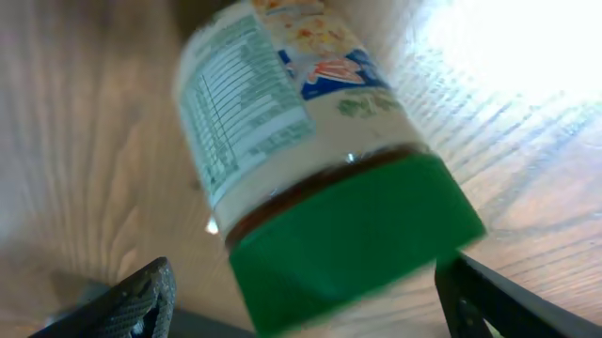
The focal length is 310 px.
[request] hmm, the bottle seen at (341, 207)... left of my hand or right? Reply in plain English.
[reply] The bottle seen at (341, 207) lies to the gripper's right.
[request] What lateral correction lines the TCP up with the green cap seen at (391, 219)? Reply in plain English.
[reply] The sideways correction needed to align the end effector with the green cap seen at (391, 219) is 2 centimeters right.
